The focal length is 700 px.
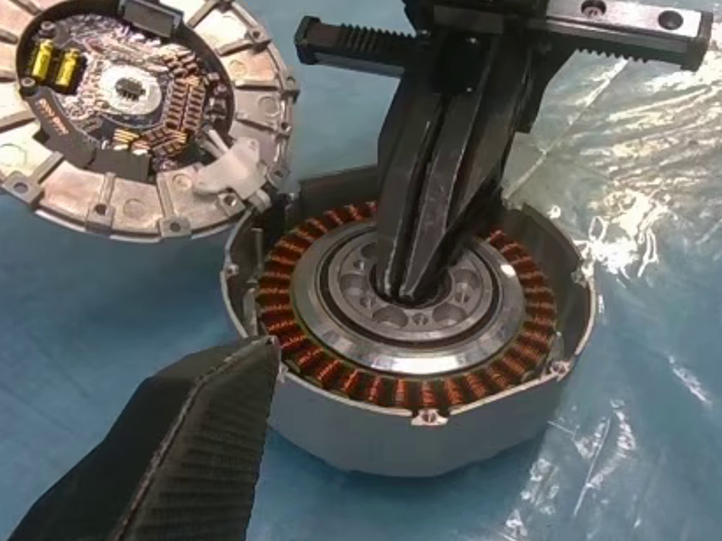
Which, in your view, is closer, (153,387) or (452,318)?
(153,387)

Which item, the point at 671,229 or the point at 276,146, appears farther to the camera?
the point at 671,229

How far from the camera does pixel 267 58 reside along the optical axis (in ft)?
0.720

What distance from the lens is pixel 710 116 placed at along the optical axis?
0.339m

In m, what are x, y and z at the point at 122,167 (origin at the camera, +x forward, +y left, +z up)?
(0.189, 0.062, 0.027)

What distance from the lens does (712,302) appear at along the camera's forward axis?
0.766 feet

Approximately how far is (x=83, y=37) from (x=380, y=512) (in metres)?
0.151

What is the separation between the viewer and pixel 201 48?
21.3 centimetres

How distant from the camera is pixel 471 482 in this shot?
0.175 m

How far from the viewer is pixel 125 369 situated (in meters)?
0.200

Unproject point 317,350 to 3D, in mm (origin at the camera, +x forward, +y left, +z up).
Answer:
(164, 10, -19)

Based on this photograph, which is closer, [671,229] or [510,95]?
[510,95]

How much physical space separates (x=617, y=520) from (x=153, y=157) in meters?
0.156

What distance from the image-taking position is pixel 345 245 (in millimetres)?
191

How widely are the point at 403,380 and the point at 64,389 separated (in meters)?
0.098

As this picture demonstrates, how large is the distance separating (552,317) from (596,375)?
0.137 ft

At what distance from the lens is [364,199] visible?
0.688 feet

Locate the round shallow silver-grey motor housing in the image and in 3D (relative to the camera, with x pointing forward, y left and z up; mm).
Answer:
(418,415), at (148, -13, -31)
